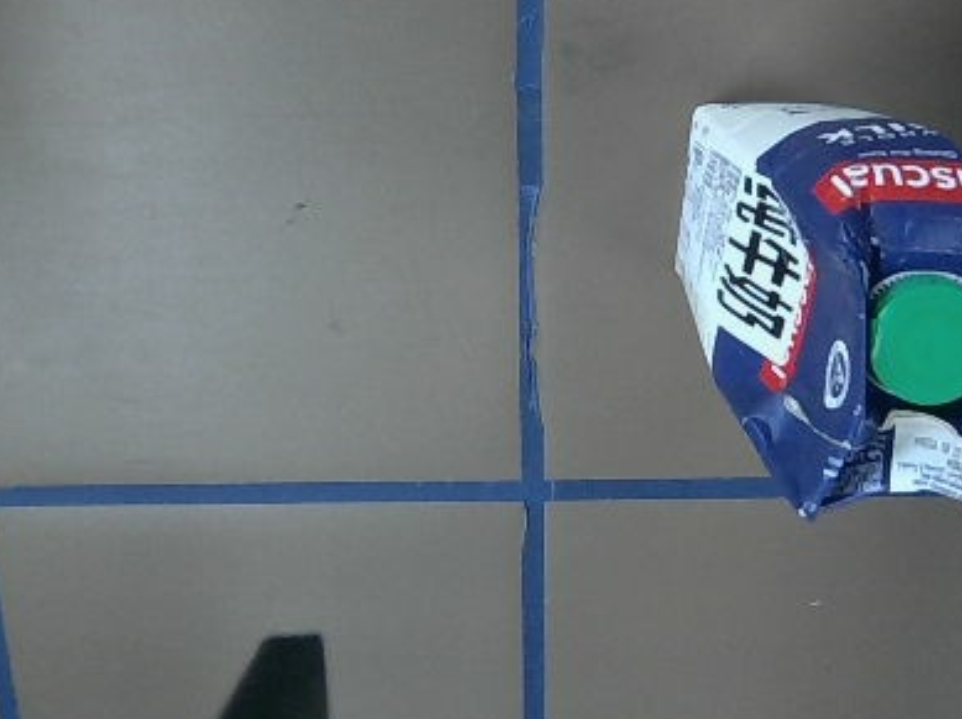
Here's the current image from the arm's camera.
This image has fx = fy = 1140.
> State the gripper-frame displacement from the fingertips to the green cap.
right 0.074 m, up 0.020 m, forward 0.123 m
